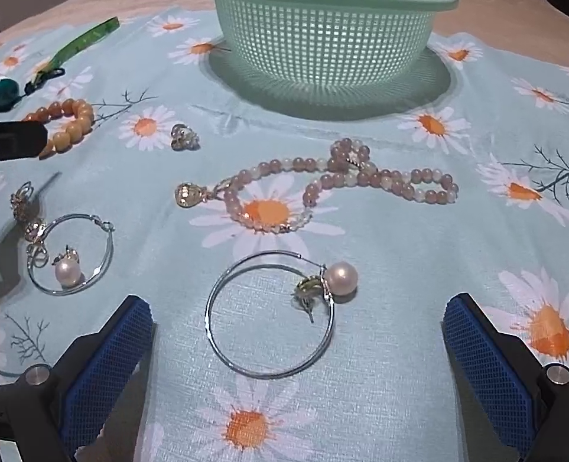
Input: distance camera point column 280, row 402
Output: around 10.6 centimeters
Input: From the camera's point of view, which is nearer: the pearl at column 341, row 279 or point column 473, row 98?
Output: the pearl at column 341, row 279
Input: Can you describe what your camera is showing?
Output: Several pieces of jewellery, including wire hoops with pearls and strings of beads, are spread on a pale blue floral cloth in front of a green plastic basket, with two gripper fingers at the bottom of the view.
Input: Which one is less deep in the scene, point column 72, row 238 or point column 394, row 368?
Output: point column 394, row 368
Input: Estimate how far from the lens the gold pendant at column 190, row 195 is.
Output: around 17.0 centimeters
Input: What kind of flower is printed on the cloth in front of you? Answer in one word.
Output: Daisies
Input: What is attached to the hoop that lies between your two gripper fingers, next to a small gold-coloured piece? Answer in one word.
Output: Pearl
